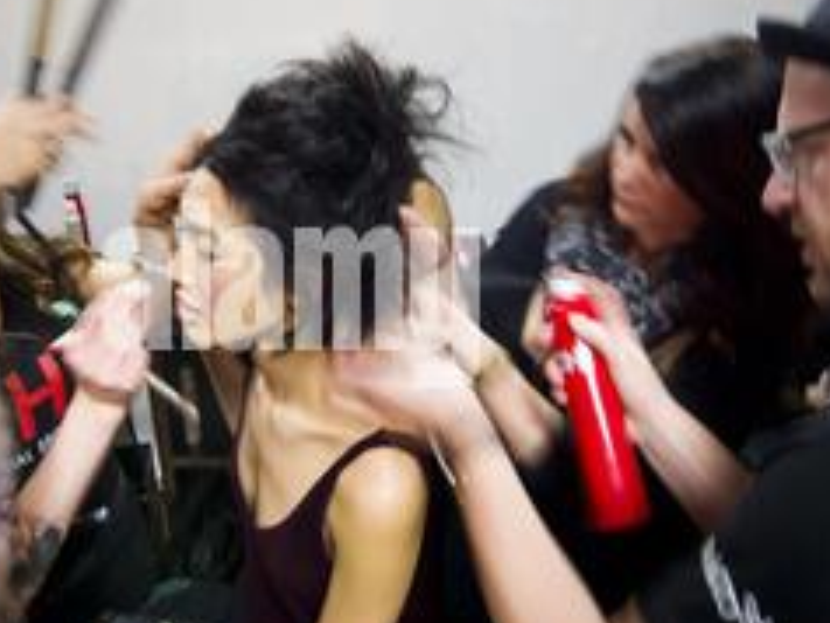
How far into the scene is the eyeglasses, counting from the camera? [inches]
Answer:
34.4
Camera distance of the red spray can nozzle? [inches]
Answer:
38.6
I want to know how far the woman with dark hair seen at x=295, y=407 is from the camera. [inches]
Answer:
41.1
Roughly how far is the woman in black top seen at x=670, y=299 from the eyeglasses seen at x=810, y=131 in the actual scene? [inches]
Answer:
7.9
